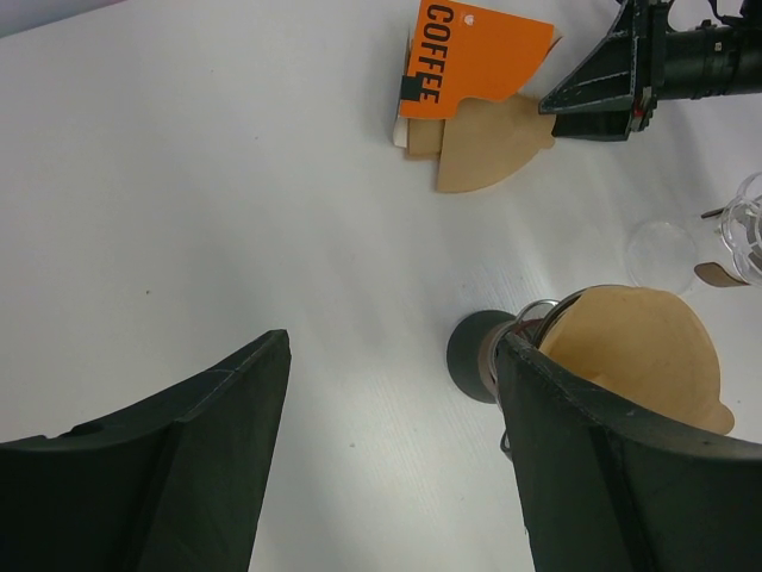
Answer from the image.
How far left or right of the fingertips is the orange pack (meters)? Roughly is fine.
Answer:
0.07 right
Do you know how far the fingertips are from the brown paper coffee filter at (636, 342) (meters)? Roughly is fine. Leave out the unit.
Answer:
0.18
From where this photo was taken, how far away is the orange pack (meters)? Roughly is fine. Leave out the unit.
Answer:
0.42
